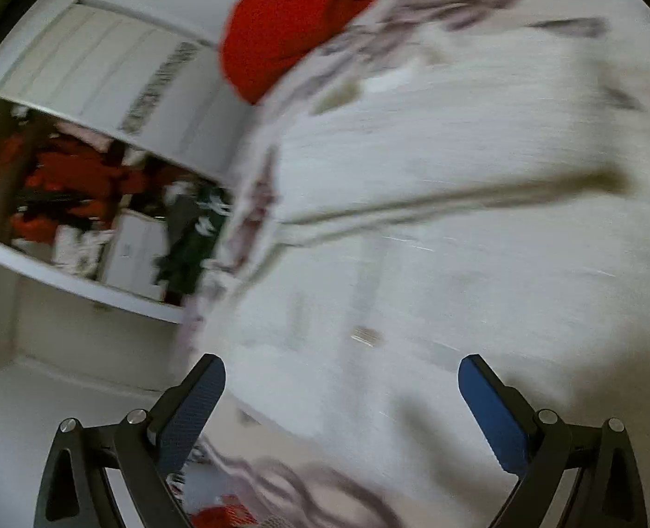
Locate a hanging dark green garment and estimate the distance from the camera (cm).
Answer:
(189,246), 74.3 cm

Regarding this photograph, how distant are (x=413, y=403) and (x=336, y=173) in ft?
0.790

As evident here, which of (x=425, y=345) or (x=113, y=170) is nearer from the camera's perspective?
(x=425, y=345)

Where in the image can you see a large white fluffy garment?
(430,260)

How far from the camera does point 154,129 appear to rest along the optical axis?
1175 millimetres

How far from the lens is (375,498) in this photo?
164 mm

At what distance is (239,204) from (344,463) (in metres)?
0.580

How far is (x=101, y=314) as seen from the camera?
1.366 m

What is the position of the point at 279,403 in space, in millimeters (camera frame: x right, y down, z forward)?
(-53, 154, 285)

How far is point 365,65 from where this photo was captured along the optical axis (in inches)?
16.86

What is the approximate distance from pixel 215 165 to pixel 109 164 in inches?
24.82

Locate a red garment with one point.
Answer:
(291, 18)

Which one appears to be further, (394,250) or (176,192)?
(176,192)

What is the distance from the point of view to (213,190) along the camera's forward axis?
771 mm

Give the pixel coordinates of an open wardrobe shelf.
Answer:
[82,189]

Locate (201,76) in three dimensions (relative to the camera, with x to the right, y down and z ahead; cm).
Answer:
(-72.8, -107.7, 126.2)

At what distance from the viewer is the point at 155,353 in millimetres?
1575

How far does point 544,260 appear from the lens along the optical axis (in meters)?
0.132

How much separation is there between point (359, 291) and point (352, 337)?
0.131 feet

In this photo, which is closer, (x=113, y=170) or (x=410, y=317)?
(x=410, y=317)

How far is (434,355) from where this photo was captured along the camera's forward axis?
172 mm
